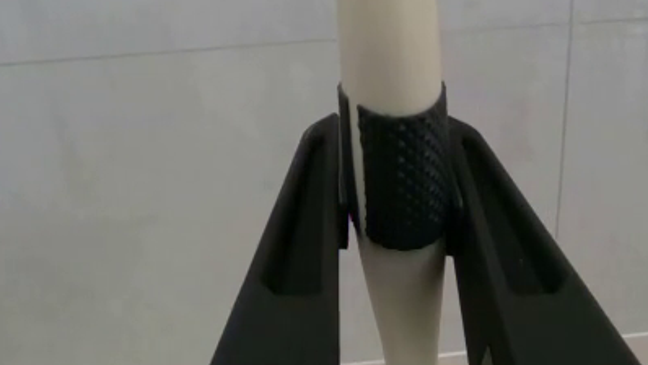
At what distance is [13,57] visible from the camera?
549mm

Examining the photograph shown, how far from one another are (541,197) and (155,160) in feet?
1.430

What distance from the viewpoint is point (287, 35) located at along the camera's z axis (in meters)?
0.549

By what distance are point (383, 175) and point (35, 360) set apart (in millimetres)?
698

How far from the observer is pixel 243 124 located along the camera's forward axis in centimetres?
57.9

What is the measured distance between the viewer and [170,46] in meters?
0.549

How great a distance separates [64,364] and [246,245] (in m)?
0.266

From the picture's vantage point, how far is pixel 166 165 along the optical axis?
0.591m

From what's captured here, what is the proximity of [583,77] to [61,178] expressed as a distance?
57.2 cm

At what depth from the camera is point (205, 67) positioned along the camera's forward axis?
0.558 meters

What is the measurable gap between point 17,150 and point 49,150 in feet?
0.107

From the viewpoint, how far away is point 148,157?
587 millimetres

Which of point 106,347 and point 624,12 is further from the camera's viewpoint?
point 106,347

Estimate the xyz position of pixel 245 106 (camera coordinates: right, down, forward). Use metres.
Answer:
(-0.081, -0.079, 0.573)

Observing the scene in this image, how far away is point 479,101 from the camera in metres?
0.575

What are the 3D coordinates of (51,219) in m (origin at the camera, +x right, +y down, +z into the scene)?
(-0.295, 0.040, 0.606)

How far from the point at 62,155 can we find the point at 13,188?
0.214 feet

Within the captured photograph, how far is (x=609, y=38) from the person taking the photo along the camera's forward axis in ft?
1.797

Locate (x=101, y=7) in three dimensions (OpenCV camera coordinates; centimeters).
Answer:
(-21.5, -17.0, 53.5)
